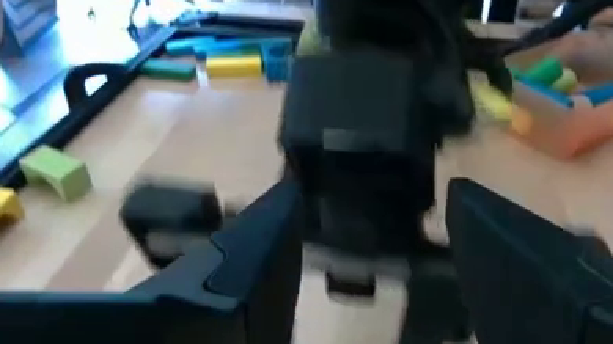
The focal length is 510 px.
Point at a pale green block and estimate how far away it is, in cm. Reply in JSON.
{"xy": [47, 165], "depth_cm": 48.6}
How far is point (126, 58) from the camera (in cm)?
70.0
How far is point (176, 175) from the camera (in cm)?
51.9
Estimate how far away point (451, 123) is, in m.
0.165
